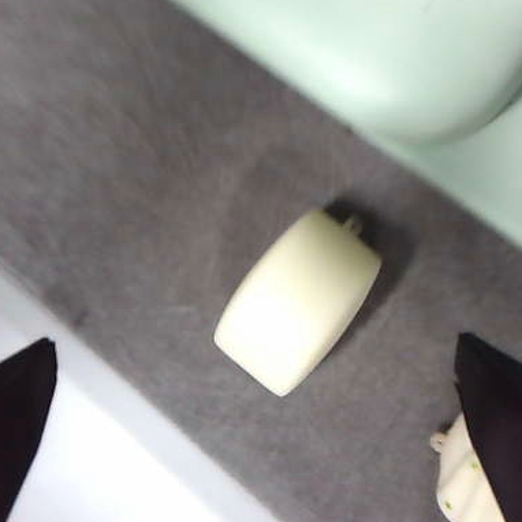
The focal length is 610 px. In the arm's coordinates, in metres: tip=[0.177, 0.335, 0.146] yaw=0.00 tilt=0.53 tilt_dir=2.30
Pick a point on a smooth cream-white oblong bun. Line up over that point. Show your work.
Smooth cream-white oblong bun: at (298, 299)
Going straight down, the gripper lands at: (349, 303)
Gap right in the picture ≈ -0.016 m
Gap up in the picture ≈ 0.001 m
Picture right, in the arm's axes = (cos(yaw), sin(yaw)) = (cos(0.00), sin(0.00)) = (1.000, 0.000)
Picture up, in the arm's axes = (-sin(yaw), cos(yaw)) = (0.000, 1.000)
Move = gap right × picture right + gap up × picture up = -0.016 × (1.000, 0.000) + 0.001 × (0.000, 1.000) = (-0.016, 0.001) m
New position = tip + move = (0.177, 0.335) + (-0.016, 0.001) = (0.161, 0.336) m
Length of the move = √((-0.016)² + 0.001²) = 0.016 m
Lined up before moving (within 0.02 m)? 0.016 < 0.02, so yes
